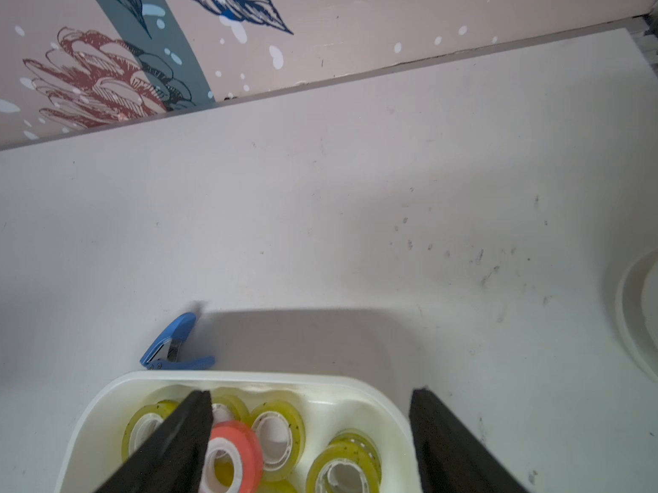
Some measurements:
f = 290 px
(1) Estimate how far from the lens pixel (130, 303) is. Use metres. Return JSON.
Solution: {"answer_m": 0.30}
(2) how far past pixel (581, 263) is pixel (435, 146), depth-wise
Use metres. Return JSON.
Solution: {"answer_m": 0.06}
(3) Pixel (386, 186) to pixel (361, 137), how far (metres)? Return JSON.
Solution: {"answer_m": 0.07}
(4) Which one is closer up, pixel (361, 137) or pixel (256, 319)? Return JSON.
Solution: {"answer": "pixel (256, 319)"}
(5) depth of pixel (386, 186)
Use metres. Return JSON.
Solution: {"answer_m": 0.31}
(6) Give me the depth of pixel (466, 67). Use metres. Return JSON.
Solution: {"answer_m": 0.36}
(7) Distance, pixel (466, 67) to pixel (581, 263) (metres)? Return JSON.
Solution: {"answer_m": 0.24}
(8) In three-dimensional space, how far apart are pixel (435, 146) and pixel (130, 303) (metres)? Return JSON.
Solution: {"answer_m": 0.37}
